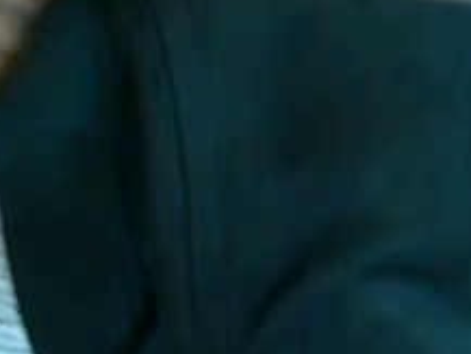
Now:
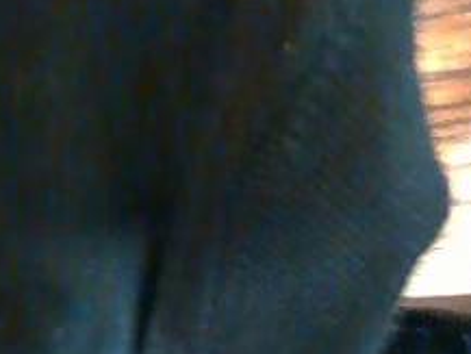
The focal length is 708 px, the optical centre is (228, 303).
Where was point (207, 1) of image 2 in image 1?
out of view
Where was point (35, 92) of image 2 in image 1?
out of view
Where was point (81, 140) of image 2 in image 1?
out of view
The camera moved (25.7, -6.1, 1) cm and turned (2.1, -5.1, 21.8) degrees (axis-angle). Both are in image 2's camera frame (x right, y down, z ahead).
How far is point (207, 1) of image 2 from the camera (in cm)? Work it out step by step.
In image 1: out of view, so can't triangulate
Estimated depth ≈ 13.7 cm
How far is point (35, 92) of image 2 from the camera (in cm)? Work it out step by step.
In image 1: out of view, so can't triangulate
Estimated depth ≈ 14.4 cm
